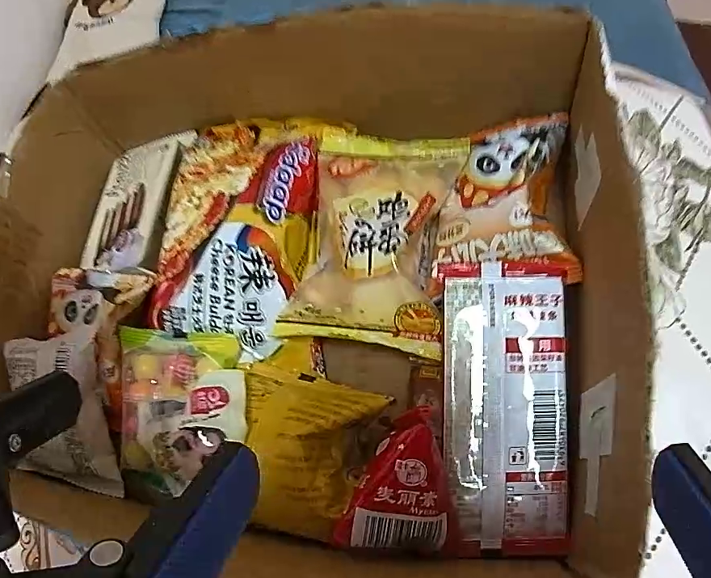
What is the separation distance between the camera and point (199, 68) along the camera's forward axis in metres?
0.272

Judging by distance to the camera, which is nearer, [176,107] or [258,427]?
[258,427]

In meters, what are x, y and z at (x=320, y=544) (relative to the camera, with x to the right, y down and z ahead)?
(-0.020, 0.116, 0.208)

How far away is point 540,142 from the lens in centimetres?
24.8

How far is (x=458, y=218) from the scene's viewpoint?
252 millimetres

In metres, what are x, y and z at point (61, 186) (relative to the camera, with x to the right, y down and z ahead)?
(-0.210, -0.071, 0.301)

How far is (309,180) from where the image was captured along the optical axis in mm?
284

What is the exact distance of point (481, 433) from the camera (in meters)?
0.208

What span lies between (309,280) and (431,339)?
0.072 metres

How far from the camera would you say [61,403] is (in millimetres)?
140

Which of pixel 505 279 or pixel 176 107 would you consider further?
pixel 176 107

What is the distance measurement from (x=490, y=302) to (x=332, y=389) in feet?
0.273

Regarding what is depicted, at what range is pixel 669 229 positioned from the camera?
0.841 feet

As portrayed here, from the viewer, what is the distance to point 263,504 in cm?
20.7

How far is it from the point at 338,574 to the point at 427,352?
11.0cm

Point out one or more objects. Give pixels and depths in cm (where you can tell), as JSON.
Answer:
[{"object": "open cardboard box", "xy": [607, 340], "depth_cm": 17.4}, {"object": "red triangular pack", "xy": [399, 490], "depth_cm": 18.0}, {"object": "long red-and-clear pack", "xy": [506, 397]}]

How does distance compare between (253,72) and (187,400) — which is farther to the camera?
(253,72)

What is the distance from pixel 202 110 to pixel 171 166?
4.2 cm
